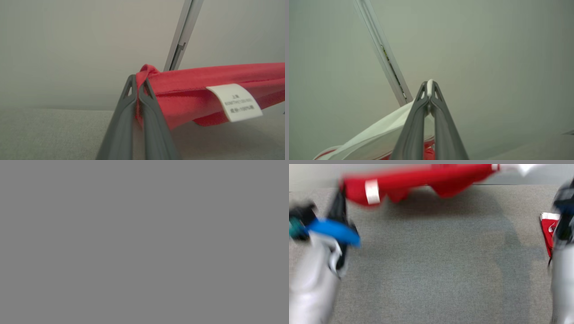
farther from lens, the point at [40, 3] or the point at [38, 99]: the point at [38, 99]
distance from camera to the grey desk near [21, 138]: 27.9 cm
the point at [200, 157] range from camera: 30.8 cm
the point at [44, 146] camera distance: 27.4 cm
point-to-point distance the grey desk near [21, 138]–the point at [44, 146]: 5.6 cm
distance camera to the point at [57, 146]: 27.9 cm
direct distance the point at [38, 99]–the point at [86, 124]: 32.0 cm
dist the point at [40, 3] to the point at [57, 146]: 34.8 cm
